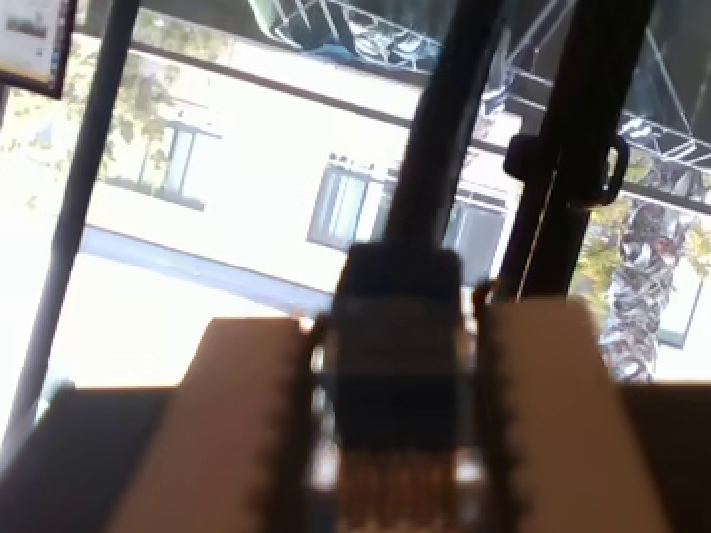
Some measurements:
[request] Which sits further from the lens, the point at (533, 528) or the point at (92, 12)?
[reply] the point at (92, 12)
[request] Distance, the point at (674, 90) to the point at (103, 266)?
[reply] 5 ft
[request] Looking at this photo, what's the depth of the point at (46, 161)?
[reply] 9 ft
[request] Between the point at (363, 171) and the point at (624, 14), what's the distance?
[reply] 3 ft
[request] Estimate the distance between the camera and the point at (363, 171).
[reply] 10 ft
[request] Check which of the point at (674, 90) and the point at (624, 14) is farther from the camera.
[reply] the point at (674, 90)
[request] Depth to the point at (103, 266), please.
[reply] 10 ft
[request] How far is the point at (46, 161) from the point at (92, 12)?
[reply] 1 ft
